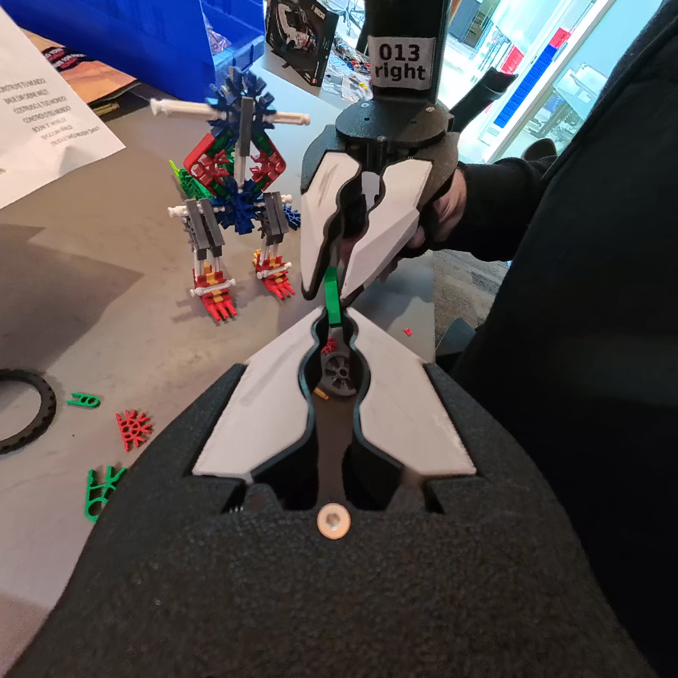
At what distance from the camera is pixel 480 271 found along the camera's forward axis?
232.8cm

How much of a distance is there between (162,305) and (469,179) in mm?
271

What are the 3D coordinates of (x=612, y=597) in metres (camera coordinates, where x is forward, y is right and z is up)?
(0.138, 0.132, -0.125)

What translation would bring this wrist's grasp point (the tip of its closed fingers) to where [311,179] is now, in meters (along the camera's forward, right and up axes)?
(0.017, -0.016, 0.079)

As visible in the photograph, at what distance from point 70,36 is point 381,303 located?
459mm

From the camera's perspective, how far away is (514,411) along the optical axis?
18.6 centimetres

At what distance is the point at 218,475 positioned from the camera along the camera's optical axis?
6.3cm

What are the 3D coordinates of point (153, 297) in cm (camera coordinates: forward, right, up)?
(21.0, -13.7, 3.0)

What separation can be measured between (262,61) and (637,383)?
1.84m

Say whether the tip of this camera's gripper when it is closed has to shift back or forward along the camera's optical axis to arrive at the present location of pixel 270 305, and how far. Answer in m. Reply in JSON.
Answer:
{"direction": "forward", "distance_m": 0.091}

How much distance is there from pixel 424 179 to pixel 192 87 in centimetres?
35.8

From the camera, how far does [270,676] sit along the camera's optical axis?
0.119 feet

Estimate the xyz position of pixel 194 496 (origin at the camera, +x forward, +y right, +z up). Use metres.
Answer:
(0.059, -0.030, -0.032)

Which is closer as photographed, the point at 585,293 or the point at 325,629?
the point at 325,629

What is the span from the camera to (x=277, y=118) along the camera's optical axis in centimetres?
16.2

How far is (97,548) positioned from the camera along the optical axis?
5.1 cm

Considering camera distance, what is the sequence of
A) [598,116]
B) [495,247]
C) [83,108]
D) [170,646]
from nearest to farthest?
1. [170,646]
2. [83,108]
3. [598,116]
4. [495,247]

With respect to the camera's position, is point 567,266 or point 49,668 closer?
point 49,668

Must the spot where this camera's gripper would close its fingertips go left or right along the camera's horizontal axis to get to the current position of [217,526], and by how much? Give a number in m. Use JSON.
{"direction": "left", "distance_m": 0.022}

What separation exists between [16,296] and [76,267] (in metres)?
0.04

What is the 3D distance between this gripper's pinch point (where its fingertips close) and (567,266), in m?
0.14

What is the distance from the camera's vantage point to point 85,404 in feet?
0.52

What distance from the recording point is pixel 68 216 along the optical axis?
0.722 feet

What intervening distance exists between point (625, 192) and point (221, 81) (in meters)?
0.42

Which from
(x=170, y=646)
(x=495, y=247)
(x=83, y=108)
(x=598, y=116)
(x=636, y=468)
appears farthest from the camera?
(x=495, y=247)

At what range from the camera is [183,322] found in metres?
0.21

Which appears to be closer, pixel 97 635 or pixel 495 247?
pixel 97 635
